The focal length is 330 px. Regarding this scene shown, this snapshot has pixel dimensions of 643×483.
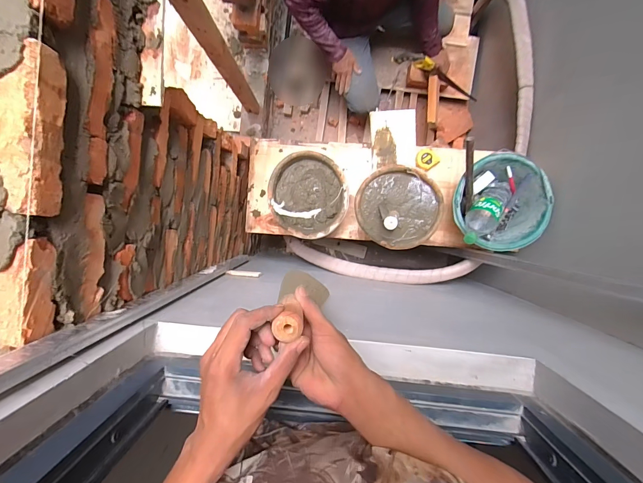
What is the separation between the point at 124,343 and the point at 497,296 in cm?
97.4

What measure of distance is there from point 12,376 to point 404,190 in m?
0.914

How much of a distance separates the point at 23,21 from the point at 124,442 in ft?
1.639

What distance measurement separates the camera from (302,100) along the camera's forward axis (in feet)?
5.458

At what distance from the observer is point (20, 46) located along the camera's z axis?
35.7 centimetres

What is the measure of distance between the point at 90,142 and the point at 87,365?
29.4 cm

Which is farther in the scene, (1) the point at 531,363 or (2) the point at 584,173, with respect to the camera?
(2) the point at 584,173

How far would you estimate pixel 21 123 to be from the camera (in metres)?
0.366

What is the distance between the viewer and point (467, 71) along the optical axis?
5.282ft

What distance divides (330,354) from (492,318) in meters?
0.621

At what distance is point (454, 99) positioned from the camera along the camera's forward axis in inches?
65.40

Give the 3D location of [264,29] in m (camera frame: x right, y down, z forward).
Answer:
(-0.223, -0.829, 1.287)

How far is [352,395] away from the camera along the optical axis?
34.5 centimetres

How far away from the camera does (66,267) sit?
433 millimetres

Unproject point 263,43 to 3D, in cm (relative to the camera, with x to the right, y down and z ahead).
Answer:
(-23.8, -81.7, 135.8)

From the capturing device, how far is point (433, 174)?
114.0cm

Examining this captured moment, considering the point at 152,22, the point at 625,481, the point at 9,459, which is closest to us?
the point at 9,459

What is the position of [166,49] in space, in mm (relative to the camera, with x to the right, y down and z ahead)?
(-716, -884, 1517)

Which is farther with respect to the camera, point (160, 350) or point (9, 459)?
point (160, 350)

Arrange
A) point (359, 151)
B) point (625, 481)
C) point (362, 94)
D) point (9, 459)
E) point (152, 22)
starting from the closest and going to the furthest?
point (9, 459) < point (625, 481) < point (152, 22) < point (359, 151) < point (362, 94)

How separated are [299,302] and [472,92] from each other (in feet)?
5.392

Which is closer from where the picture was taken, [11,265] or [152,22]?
[11,265]

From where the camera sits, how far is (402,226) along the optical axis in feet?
3.330
